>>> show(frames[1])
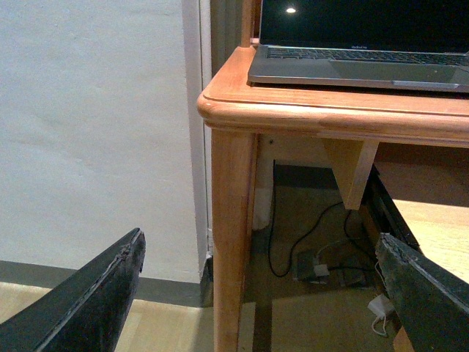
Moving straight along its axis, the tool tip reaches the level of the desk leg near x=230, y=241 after 18.8 centimeters.
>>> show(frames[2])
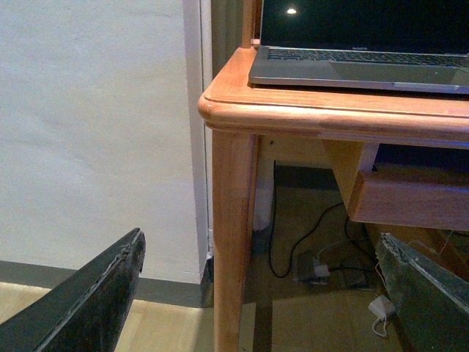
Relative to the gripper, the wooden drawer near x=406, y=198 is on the right.
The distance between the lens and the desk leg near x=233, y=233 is 34.3 centimeters.
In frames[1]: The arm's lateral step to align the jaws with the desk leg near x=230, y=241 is 1.3 centimeters left.
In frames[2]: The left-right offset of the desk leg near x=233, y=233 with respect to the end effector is 0.9 centimeters left.
